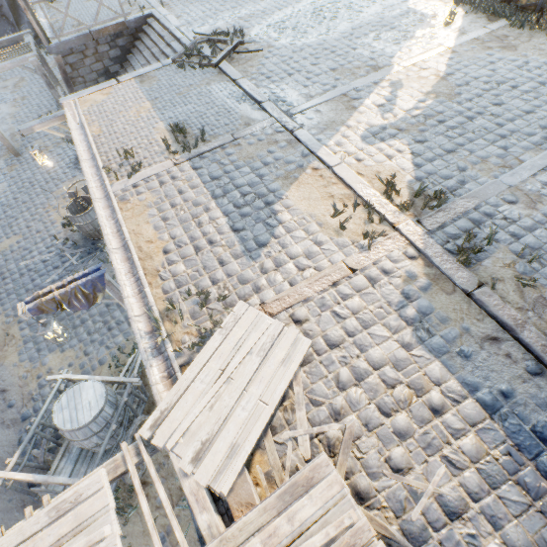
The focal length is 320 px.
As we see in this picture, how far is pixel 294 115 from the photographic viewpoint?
7166 millimetres

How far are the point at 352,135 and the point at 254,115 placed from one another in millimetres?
2379

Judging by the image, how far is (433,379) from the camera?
3871 mm

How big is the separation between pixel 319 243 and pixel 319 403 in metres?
2.42

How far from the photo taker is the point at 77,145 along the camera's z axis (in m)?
7.22

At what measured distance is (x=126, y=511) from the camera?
6.02 meters

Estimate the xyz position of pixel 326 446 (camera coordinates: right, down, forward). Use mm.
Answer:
(592, 1939, 3572)

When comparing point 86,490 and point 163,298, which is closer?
point 86,490

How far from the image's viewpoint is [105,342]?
8.12 m

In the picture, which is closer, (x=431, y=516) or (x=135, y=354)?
(x=431, y=516)

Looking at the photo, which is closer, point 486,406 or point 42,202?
point 486,406

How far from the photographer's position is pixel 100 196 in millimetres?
6250

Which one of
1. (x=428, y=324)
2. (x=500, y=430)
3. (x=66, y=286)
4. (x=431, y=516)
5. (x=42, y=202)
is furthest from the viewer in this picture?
(x=42, y=202)

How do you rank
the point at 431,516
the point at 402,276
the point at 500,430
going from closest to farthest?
the point at 431,516
the point at 500,430
the point at 402,276

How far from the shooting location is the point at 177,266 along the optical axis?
5.14 m

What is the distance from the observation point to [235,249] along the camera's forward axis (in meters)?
5.22

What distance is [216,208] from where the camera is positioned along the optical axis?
228 inches

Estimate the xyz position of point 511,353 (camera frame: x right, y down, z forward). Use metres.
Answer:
(2.89, 0.97, 3.96)

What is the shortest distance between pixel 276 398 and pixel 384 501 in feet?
4.80

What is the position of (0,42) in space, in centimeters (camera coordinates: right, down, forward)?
(-1115, -944, 1249)

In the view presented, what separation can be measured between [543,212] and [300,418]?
4.89m

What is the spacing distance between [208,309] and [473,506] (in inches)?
147

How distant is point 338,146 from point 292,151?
933 millimetres
